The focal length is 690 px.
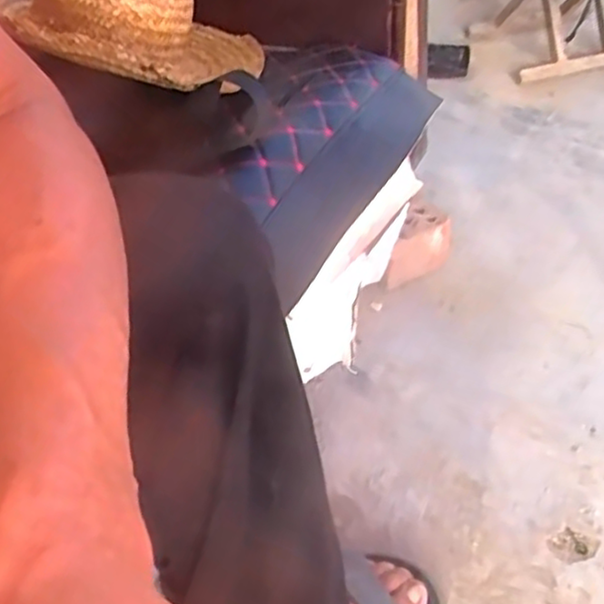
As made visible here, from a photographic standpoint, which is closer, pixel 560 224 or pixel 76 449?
pixel 76 449

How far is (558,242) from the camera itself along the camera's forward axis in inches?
42.62

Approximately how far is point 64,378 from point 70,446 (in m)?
0.027

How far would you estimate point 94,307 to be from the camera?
275 millimetres

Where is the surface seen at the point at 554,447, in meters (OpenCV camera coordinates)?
(0.306, 0.177, 0.868)

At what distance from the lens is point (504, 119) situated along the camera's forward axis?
133.9 centimetres

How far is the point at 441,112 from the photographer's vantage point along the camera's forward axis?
140.3 cm

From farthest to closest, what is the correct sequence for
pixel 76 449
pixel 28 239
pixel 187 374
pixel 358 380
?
pixel 358 380 → pixel 187 374 → pixel 28 239 → pixel 76 449

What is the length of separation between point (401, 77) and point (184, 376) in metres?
0.558

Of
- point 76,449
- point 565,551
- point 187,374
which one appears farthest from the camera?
point 565,551

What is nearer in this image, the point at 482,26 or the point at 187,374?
the point at 187,374

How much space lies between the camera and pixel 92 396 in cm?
24.4

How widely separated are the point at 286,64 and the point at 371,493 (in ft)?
1.753

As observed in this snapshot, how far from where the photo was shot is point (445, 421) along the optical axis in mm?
891

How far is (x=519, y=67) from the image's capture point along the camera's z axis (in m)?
1.433

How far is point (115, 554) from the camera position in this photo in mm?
213

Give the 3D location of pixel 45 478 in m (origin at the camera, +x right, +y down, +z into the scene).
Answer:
(-0.080, 0.055, 0.213)

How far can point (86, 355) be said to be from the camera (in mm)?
256

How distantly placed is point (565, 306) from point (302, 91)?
1.639ft

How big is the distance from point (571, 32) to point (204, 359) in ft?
4.742

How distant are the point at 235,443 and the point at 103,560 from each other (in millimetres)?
230

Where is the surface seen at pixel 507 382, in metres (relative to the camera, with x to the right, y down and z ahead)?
(0.268, 0.106, 0.930)

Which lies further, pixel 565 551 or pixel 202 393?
pixel 565 551
